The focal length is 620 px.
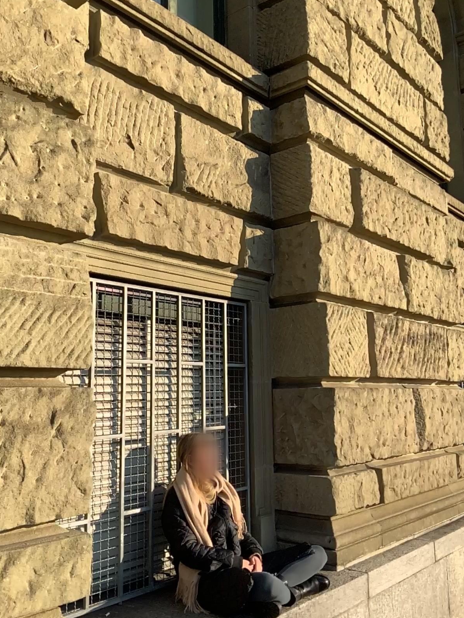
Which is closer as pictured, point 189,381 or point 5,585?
point 5,585

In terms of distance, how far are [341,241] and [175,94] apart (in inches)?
53.0

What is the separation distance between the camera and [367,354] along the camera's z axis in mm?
3959

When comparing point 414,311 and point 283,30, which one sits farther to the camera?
point 414,311

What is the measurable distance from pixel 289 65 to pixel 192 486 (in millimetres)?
2676

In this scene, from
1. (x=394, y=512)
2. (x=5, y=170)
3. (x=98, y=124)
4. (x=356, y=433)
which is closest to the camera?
(x=5, y=170)

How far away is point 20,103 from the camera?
220 cm

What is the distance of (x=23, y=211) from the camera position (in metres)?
2.13

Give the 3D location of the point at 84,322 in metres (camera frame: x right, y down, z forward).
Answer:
(-0.54, 0.05, 2.27)

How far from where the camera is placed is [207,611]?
2774 mm

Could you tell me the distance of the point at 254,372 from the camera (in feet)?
12.5

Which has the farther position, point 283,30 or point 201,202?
point 283,30

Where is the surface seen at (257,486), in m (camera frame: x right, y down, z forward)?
(0.15, 1.07, 3.77)

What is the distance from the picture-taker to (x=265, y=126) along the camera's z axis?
3.97 m

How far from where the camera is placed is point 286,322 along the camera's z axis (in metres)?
3.84

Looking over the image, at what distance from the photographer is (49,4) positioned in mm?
2361

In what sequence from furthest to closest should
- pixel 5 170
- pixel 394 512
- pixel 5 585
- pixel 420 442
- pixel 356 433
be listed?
pixel 420 442
pixel 394 512
pixel 356 433
pixel 5 170
pixel 5 585

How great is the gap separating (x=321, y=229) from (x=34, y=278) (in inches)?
80.6

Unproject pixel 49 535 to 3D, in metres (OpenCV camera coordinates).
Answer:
(-0.59, 0.74, 2.04)

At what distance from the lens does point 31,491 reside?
202cm

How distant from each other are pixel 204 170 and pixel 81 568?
2187 millimetres

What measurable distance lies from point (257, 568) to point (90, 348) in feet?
4.05

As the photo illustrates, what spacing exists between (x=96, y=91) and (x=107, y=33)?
0.34m
